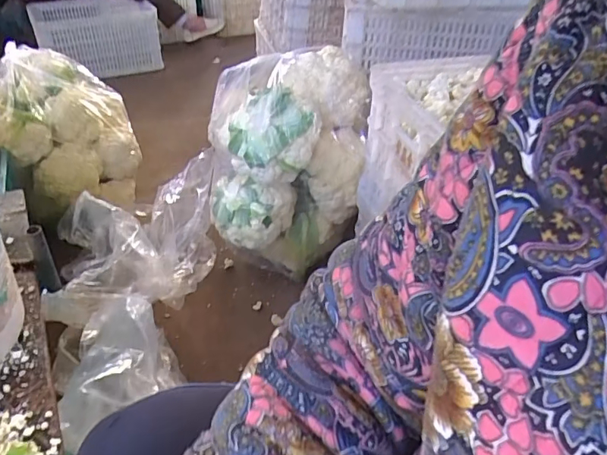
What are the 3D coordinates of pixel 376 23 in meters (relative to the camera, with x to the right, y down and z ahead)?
(0.193, -0.541, 1.305)

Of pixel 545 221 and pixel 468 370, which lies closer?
pixel 545 221

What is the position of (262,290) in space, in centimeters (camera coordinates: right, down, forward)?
(-9.8, 15.0, 115.6)

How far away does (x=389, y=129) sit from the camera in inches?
34.07

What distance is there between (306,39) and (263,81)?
1.873ft

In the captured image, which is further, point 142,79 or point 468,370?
point 142,79

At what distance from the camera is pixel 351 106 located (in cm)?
106.4

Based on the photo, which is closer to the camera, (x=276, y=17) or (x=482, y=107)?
(x=482, y=107)

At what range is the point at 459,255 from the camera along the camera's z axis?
0.647 feet

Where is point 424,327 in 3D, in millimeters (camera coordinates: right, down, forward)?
(63, 52, 257)

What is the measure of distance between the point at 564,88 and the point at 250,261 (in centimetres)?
108.3

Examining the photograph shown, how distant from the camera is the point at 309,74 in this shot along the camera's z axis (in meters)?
1.098

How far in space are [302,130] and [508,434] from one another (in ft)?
2.768

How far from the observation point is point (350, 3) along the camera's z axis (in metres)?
1.382

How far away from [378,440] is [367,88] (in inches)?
36.74

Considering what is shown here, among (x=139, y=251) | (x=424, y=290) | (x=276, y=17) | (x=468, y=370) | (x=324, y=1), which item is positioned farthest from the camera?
(x=276, y=17)

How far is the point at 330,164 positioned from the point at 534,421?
2.920ft

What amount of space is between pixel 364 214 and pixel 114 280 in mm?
516

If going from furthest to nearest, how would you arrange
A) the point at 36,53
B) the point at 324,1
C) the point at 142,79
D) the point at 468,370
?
1. the point at 142,79
2. the point at 324,1
3. the point at 36,53
4. the point at 468,370

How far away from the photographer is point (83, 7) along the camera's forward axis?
2.160 metres

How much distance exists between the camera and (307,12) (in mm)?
1686

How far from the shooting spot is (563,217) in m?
0.170

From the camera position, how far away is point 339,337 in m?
0.326
